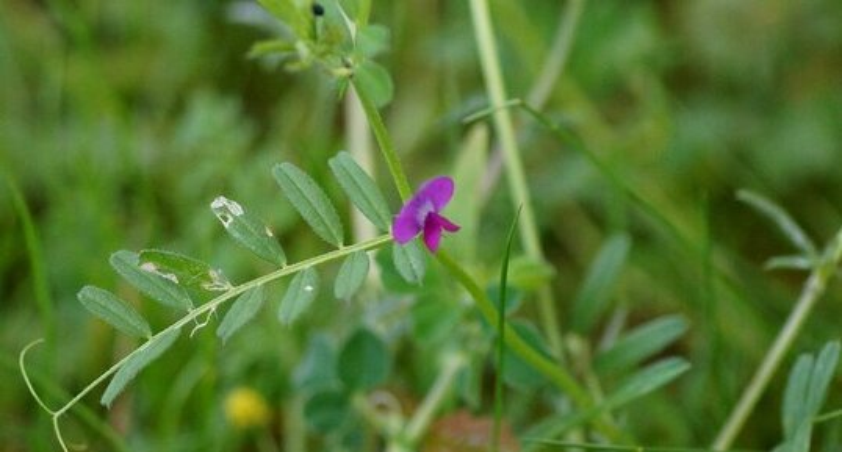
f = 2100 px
Prompt: In the real world, how wide is the blade of grass at pixel 35,266?
Response: Close to 0.3 centimetres.

Prompt: What's the end-to-end length of the out-of-focus leaf at pixel 806,394?
Response: Probably 2.1 centimetres.

Prompt: Ignore everything else; how wide is the plant stem at pixel 208,310?
Response: Best guess: 0.1 centimetres.

